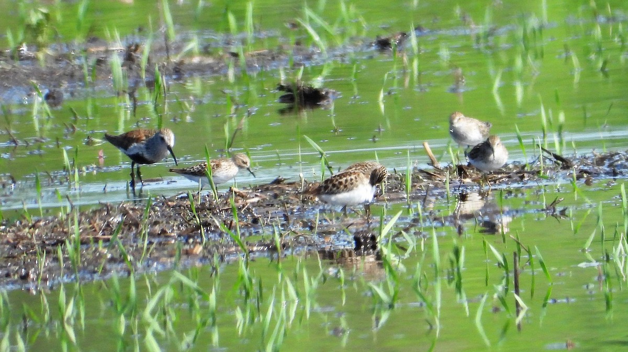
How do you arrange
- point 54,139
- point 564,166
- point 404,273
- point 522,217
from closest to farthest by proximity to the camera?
point 404,273, point 522,217, point 564,166, point 54,139

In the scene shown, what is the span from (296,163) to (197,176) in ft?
4.34

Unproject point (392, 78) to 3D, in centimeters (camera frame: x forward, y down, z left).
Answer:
(1689, -147, -118)

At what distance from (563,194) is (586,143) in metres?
2.25

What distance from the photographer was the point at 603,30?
64.8 ft

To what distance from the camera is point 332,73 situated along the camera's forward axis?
58.1ft

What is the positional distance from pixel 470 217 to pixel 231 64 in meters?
9.51

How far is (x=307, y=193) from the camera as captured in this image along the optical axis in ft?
31.5

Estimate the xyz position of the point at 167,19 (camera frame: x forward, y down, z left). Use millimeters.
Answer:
(17156, -2405, 2241)

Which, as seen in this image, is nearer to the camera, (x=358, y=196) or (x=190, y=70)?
(x=358, y=196)

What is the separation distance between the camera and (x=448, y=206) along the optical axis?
9453mm

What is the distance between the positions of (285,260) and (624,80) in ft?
27.9

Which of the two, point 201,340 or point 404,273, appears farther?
point 404,273

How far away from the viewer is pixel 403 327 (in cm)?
629

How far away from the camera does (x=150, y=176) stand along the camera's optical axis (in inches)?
486

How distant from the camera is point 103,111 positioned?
16.0 meters

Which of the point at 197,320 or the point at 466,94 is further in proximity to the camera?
the point at 466,94

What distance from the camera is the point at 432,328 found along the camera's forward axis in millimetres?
6223

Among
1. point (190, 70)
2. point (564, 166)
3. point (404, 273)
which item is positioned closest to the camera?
point (404, 273)

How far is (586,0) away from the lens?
23.2 meters

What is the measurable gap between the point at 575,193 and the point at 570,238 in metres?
1.42

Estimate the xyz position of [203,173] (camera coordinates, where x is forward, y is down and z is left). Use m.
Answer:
(10.61, -0.02, 1.05)

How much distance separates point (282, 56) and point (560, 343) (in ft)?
45.9
